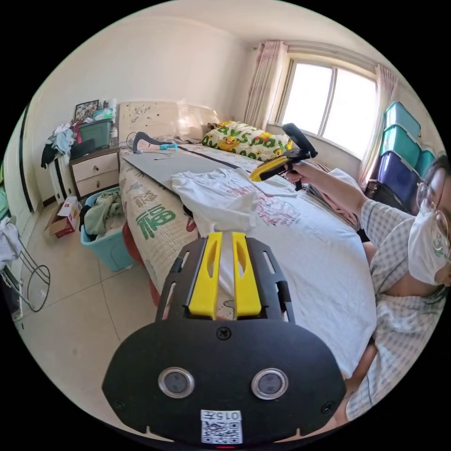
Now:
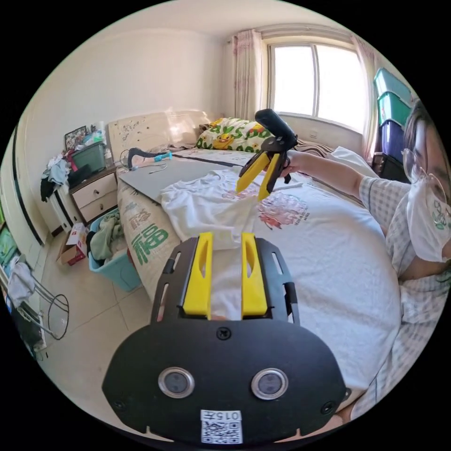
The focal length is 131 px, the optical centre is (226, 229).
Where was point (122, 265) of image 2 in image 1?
[114, 243]
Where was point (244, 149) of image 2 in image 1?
[247, 154]
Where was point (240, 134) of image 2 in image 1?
[245, 140]
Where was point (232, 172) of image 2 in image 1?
[236, 173]
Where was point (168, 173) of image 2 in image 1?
[174, 162]
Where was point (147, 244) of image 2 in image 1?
[154, 221]
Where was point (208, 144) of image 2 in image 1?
[213, 143]
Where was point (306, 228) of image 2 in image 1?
[296, 229]
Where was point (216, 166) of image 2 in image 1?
[220, 165]
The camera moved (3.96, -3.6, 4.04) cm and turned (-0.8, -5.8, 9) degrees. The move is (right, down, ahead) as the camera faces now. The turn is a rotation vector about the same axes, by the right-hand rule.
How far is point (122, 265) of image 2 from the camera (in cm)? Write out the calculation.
Same point in image 1: (114, 243)
Lens distortion: too large to triangulate
Depth by eye ≈ 53.5 cm
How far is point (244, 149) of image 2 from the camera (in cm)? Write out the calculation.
Same point in image 1: (247, 154)
Lens distortion: too large to triangulate
Depth by eye ≈ 134.9 cm
